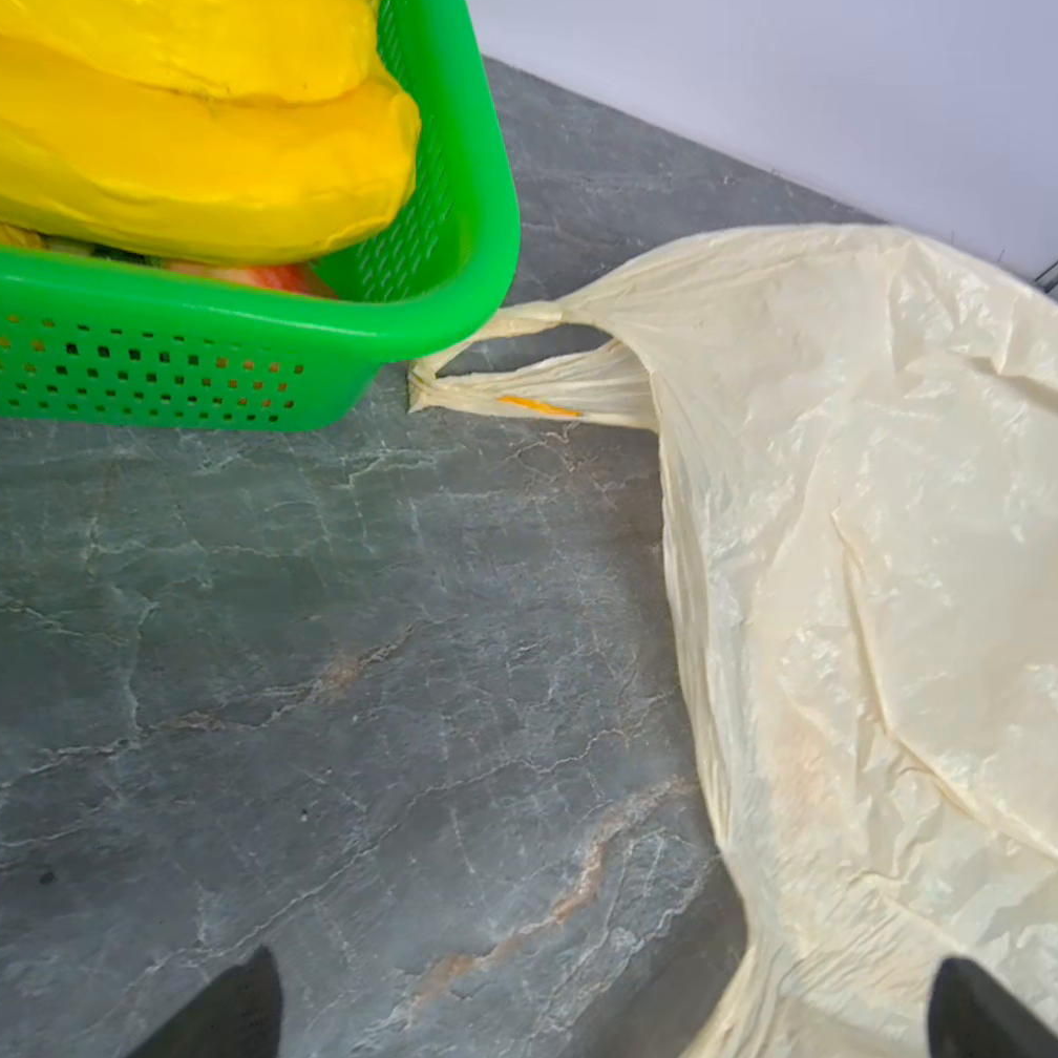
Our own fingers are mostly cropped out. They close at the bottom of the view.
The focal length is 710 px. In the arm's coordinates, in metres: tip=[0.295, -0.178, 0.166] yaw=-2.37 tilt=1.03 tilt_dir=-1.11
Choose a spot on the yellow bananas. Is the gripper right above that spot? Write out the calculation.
Yellow bananas: at (57, 127)
Spot straight below the gripper: (348, 1015)
Gap right in the picture ≈ -0.116 m
Gap up in the picture ≈ 0.178 m
Picture right, in the arm's axes = (cos(yaw), sin(yaw)) = (cos(-2.37), sin(-2.37)) = (-0.717, -0.697)
Picture up, in the arm's axes = (-sin(yaw), cos(yaw)) = (0.697, -0.717)
Move = gap right × picture right + gap up × picture up = -0.116 × (-0.717, -0.697) + 0.178 × (0.697, -0.717) = (0.207, -0.047) m
Target = tip + move = (0.295, -0.178) + (0.207, -0.047) = (0.502, -0.225) m
Length of the move = √(0.207² + (-0.047)²) = 0.212 m
Lined up (within 0.02 m)? 0.212 ≥ 0.02, so no
